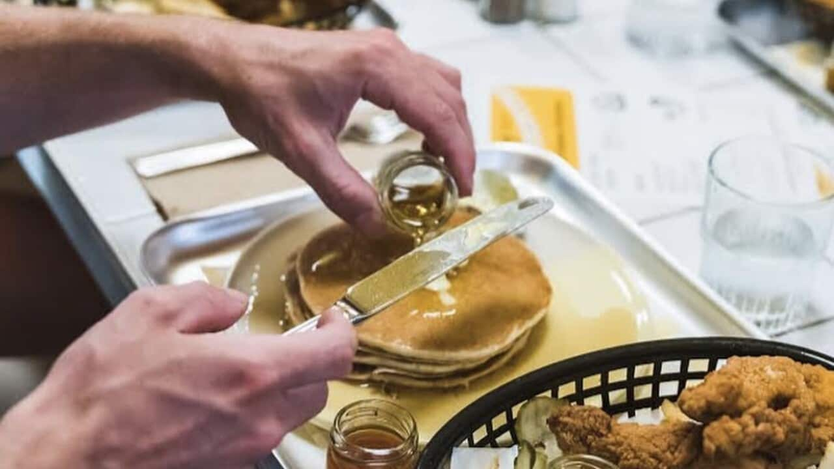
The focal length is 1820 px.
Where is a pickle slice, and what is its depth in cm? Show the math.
Position in the image: (539, 425)
Edge pixels: (535, 397), (545, 462)
Apparent span = sqrt((545 - 535)^2 + (462 - 397)^2) = 66 px
True span: about 2.9 cm
Depth = focal length * true span / apparent span = 1820 * 2.9 / 66 = 80.0 cm
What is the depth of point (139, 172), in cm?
110.6
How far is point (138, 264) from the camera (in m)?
1.01
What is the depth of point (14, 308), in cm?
120.0
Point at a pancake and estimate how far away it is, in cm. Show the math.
Position in the image: (423, 311)
Edge pixels: (296, 271), (544, 314)
Apparent span = sqrt((544 - 296)^2 + (314 - 271)^2) = 252 px
True span: about 13.0 cm
Depth = focal length * true span / apparent span = 1820 * 13.0 / 252 = 93.9 cm
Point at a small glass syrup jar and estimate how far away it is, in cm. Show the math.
Position in the image: (416, 193)
Edge pixels: (395, 154), (434, 230)
Apparent span = sqrt((434 - 395)^2 + (230 - 154)^2) = 85 px
True span: about 4.6 cm
Depth = focal length * true span / apparent span = 1820 * 4.6 / 85 = 98.5 cm
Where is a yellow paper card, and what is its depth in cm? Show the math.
Position in the image: (536, 119)
Edge pixels: (492, 100), (575, 135)
Apparent span = sqrt((575 - 492)^2 + (135 - 100)^2) = 90 px
True span: about 5.9 cm
Depth = focal length * true span / apparent span = 1820 * 5.9 / 90 = 119.3 cm
